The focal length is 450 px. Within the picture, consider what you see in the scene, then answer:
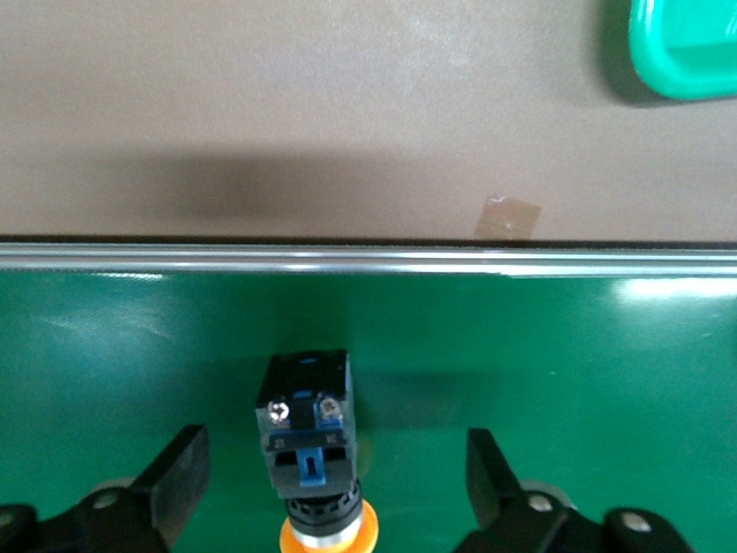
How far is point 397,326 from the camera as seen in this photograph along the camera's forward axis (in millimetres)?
165

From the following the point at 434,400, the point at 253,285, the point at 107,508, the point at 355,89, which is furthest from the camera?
the point at 355,89

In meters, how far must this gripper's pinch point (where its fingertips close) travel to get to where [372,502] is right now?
0.050

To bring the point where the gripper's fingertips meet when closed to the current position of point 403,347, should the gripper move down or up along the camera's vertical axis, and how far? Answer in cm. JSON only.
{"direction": "up", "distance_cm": 3.4}

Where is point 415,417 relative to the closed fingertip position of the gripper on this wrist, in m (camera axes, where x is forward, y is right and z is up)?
(0.016, 0.028, 0.004)

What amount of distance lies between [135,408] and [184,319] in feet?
0.146

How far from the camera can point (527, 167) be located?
0.711 ft

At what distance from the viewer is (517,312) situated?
6.52 inches

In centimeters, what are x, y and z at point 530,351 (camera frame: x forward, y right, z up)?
(17.2, 6.1, -2.9)

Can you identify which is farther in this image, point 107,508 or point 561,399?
point 561,399

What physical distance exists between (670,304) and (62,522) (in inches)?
7.99

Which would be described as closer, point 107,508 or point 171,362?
point 107,508

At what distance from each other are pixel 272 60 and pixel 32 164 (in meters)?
0.121

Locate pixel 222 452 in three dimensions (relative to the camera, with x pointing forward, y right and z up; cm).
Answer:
(18.0, -6.0, -7.1)

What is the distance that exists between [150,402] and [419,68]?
180mm

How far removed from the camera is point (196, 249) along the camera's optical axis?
0.165 metres

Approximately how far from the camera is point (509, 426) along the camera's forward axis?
0.603ft

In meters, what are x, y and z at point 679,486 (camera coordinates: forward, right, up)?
(0.201, 0.141, -0.095)

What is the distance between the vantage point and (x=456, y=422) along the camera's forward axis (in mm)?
182

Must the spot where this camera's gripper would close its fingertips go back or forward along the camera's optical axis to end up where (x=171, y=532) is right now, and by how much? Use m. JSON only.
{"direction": "back", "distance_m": 0.043}

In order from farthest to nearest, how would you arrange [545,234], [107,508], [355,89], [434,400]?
[545,234]
[355,89]
[434,400]
[107,508]

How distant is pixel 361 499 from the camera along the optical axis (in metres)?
0.172

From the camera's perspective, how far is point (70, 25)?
0.185 metres

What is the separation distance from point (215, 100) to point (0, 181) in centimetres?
10.9

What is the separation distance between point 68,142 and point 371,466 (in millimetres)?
198

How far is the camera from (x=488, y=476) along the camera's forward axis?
0.390ft

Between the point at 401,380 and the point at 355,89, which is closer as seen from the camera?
the point at 401,380
